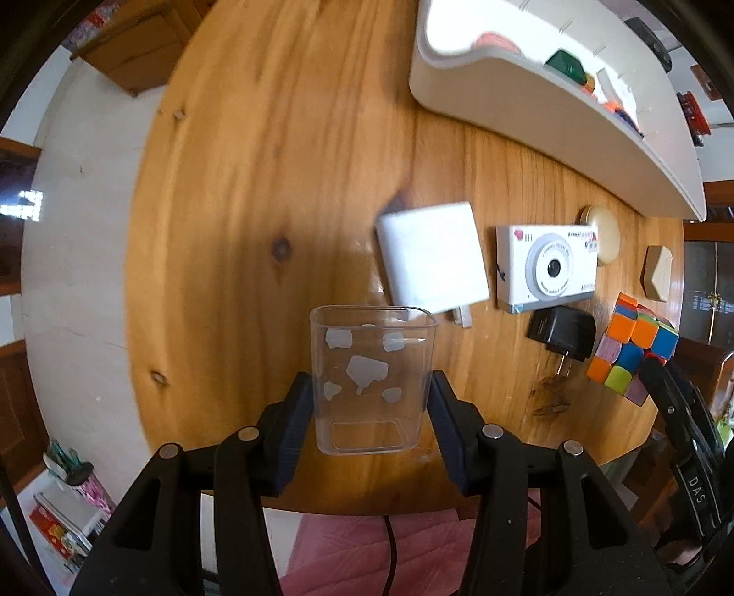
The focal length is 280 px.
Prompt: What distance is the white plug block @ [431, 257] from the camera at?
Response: It's roughly 14.3 cm from the lens.

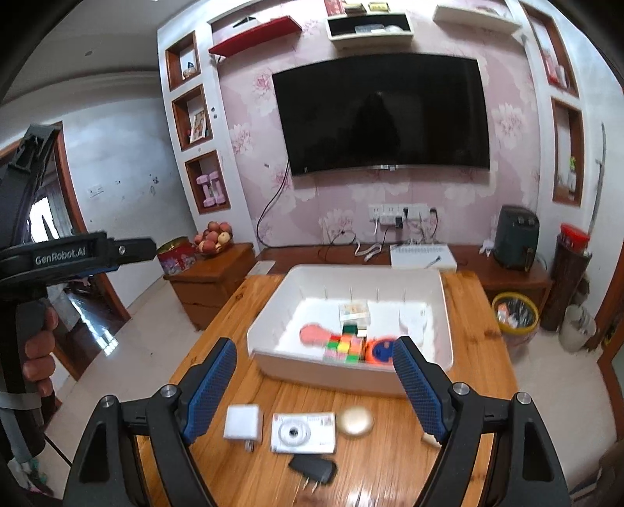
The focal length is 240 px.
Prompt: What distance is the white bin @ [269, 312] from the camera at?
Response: It's roughly 44.5 cm from the lens.

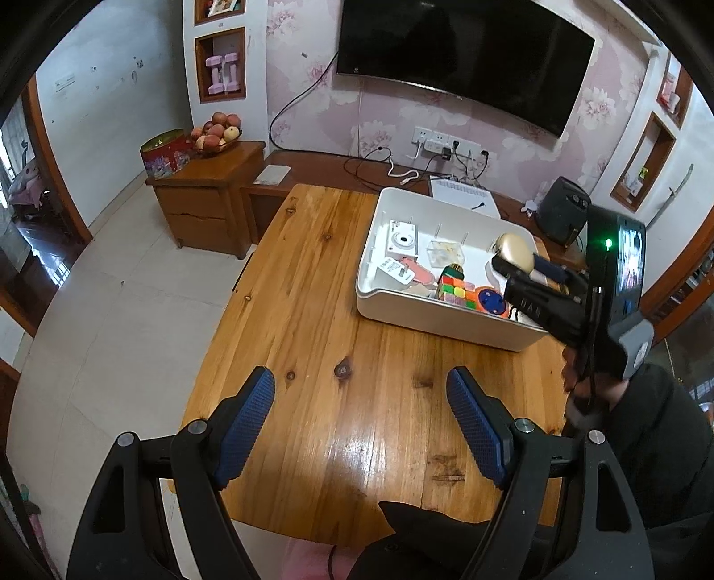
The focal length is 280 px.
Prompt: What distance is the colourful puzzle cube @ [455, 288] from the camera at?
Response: It's roughly 39.4 cm from the lens.

